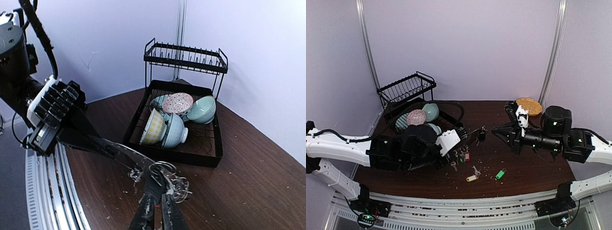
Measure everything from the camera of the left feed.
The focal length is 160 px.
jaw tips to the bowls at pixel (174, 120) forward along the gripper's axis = 13.4 inches
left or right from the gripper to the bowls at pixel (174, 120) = right
